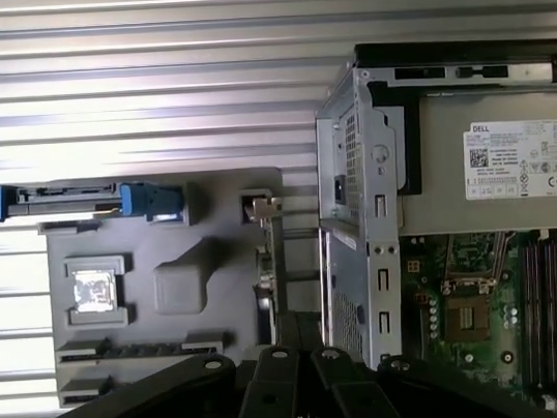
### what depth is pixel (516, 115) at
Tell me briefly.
That's 22.7 cm.

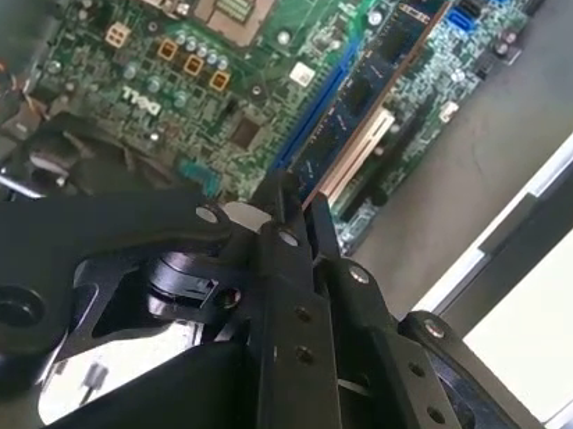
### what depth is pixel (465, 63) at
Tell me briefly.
That's 35.2 cm.

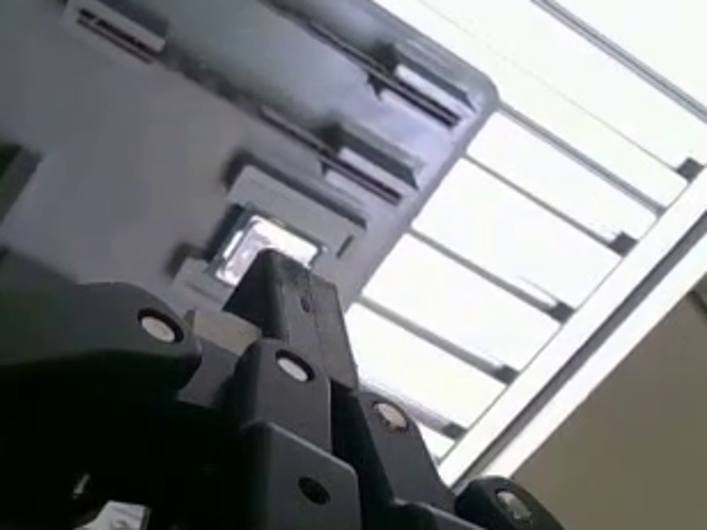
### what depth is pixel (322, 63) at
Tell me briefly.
That's 34.5 cm.

